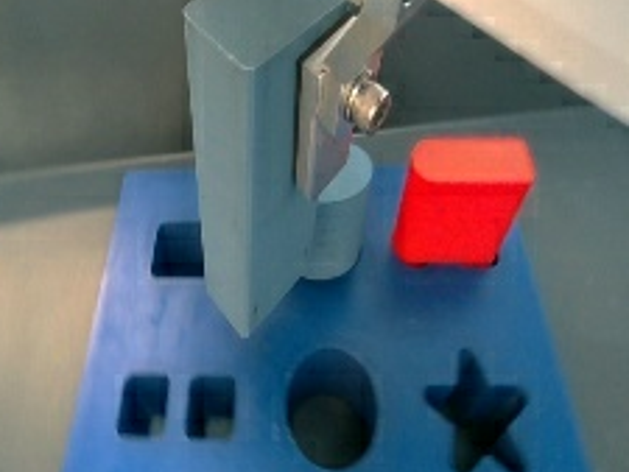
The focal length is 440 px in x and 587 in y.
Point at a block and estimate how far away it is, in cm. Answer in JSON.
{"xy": [462, 196], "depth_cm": 19.7}
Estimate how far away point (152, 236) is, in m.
0.25
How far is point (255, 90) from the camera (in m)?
0.11
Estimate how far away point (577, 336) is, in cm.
26.0
